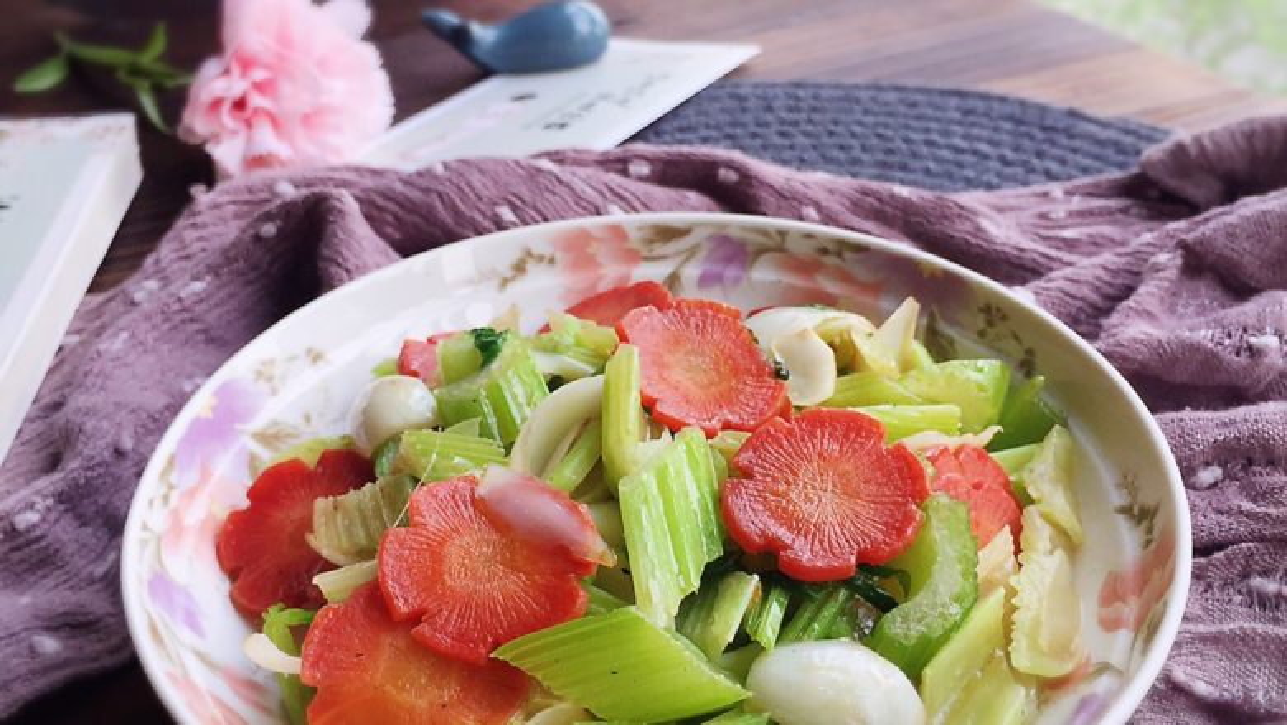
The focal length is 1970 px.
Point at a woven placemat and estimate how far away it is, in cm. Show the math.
Position in the image: (906, 131)
Edge pixels: (644, 131), (1164, 136)
Size in pixels = √((1164 - 644)² + (136 - 131)²) = 520 px
Physical size ≈ 17.6 cm
Depth = focal length × physical size / size in pixels = 1970 × 17.6 / 520 = 66.7 cm
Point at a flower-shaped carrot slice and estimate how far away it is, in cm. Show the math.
Position in the image: (482, 570)
Edge pixels: (380, 573), (594, 567)
Size in pixels = √((594 - 380)² + (573 - 567)²) = 214 px
Physical size ≈ 4.5 cm
Depth = focal length × physical size / size in pixels = 1970 × 4.5 / 214 = 41.4 cm
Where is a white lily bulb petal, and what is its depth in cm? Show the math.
Position in the image: (542, 514)
Edge pixels: (482, 478), (616, 559)
Size in pixels = √((616 - 482)² + (559 - 478)²) = 157 px
Physical size ≈ 3.3 cm
Depth = focal length × physical size / size in pixels = 1970 × 3.3 / 157 = 41.4 cm
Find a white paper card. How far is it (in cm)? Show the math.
Position in the image: (560, 104)
Edge pixels: (365, 157), (758, 52)
Size in pixels = √((758 - 365)² + (157 - 52)²) = 407 px
Physical size ≈ 14.2 cm
Depth = focal length × physical size / size in pixels = 1970 × 14.2 / 407 = 68.7 cm
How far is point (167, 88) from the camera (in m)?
0.735
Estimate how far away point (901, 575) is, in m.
0.429
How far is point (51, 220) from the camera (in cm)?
56.5
